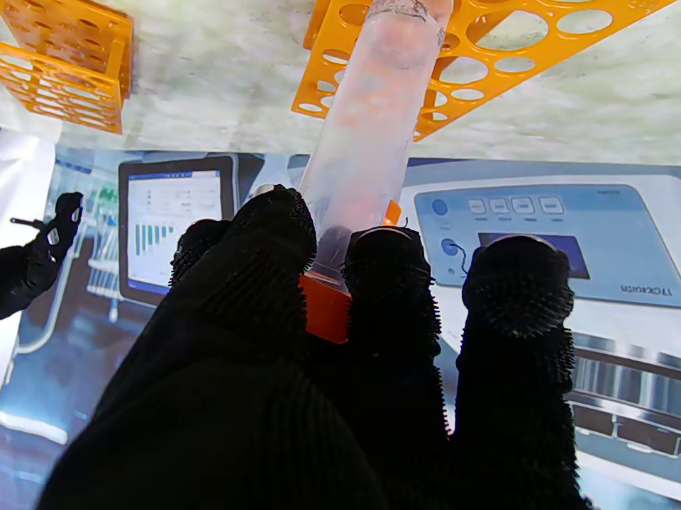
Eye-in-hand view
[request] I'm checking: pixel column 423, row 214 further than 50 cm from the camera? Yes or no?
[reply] yes
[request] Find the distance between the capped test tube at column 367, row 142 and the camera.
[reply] 13.1 cm, roughly.
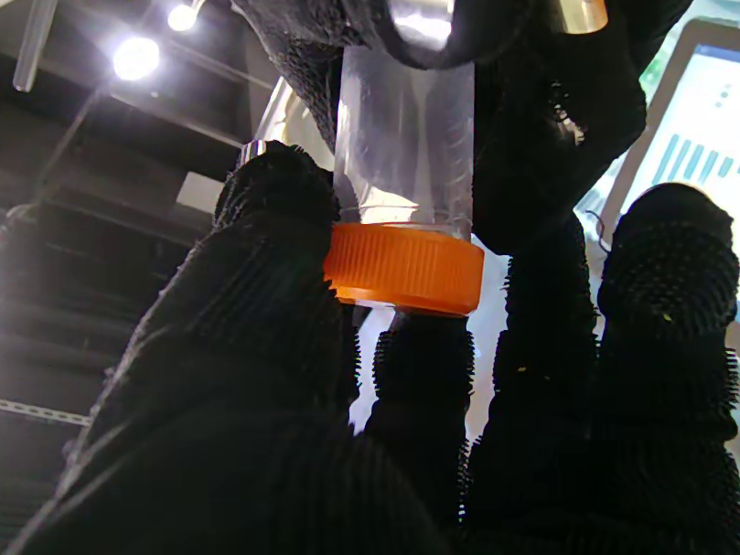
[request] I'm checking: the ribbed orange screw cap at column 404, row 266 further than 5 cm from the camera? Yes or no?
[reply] yes
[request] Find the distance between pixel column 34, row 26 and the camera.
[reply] 107.9 cm, roughly.
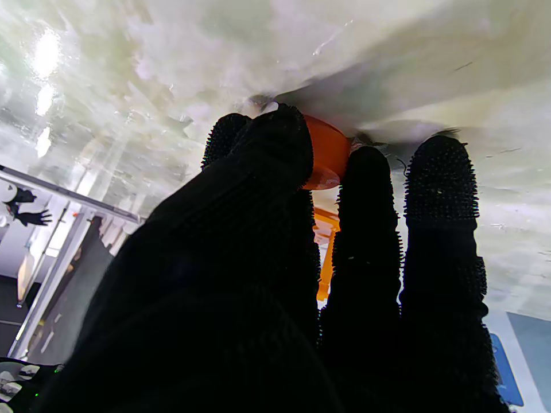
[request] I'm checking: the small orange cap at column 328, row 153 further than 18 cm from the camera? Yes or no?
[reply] no
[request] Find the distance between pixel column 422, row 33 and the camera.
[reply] 6.4 cm, roughly.
